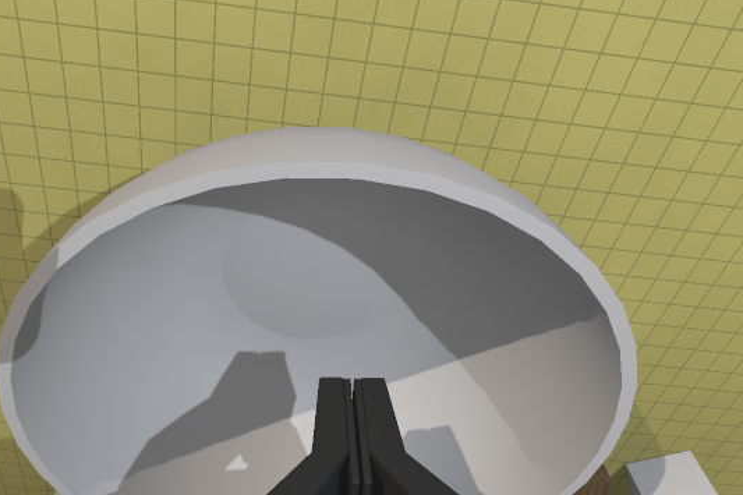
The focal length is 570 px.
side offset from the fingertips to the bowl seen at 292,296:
left: 15 millimeters
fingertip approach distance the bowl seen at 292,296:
46 millimeters
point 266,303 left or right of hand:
left
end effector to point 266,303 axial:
46 millimeters
